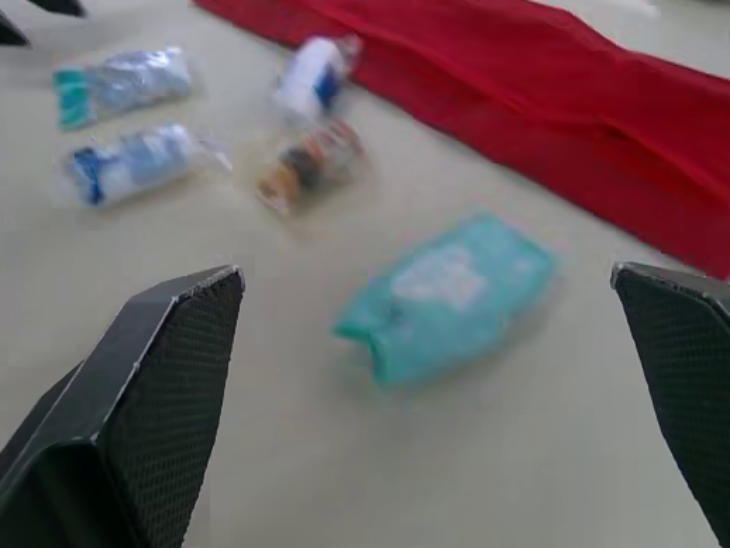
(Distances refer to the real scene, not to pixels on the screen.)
Input: How far is the point at x=61, y=219 to the point at x=155, y=488?
Output: The straight-line distance between the point at x=61, y=219 and the point at x=155, y=488 is 273 millimetres.
Input: What's the length of the vector from the point at x=357, y=289 to the teal pack at x=451, y=293? Don't guess: give "None" if it isn't shown.
Output: The estimated distance from the teal pack at x=451, y=293 to the point at x=357, y=289 is 53 millimetres.
Input: Check whether the point at x=388, y=299 lies at a greater depth than the point at x=154, y=544. (yes/no)
Output: Yes.
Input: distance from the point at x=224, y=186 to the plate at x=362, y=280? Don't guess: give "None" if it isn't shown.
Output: None
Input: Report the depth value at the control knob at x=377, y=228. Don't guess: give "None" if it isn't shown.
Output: None
